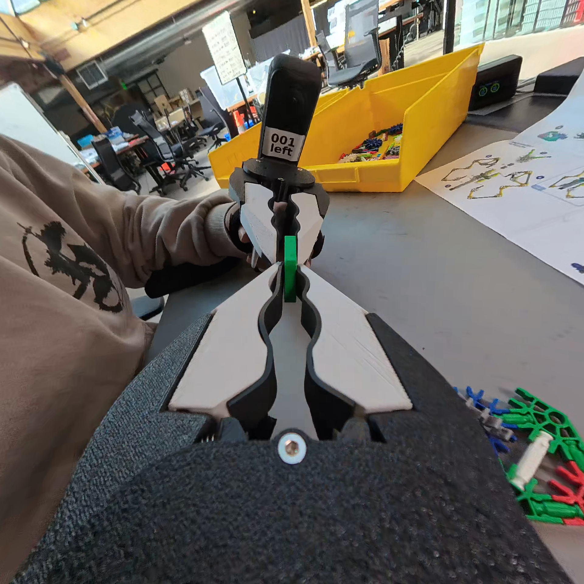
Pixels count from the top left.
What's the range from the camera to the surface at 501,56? 316.8 cm
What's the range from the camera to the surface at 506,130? 38.0 cm
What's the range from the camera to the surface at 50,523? 17.9 cm
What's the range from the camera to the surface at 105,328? 26.1 cm
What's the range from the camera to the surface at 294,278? 13.2 cm
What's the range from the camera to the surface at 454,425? 6.0 cm
